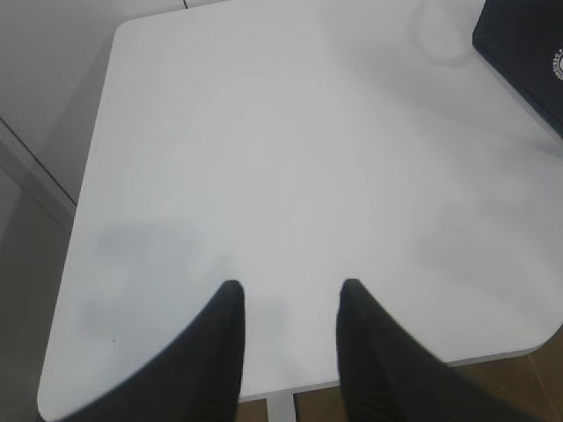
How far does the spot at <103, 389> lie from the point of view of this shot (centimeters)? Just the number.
34.4
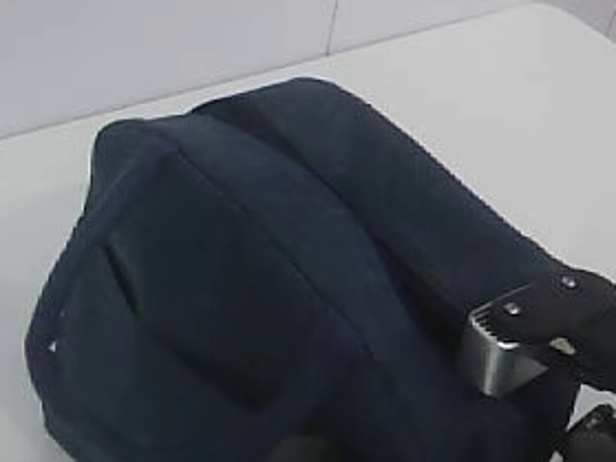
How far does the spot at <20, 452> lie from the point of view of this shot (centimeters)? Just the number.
53.1
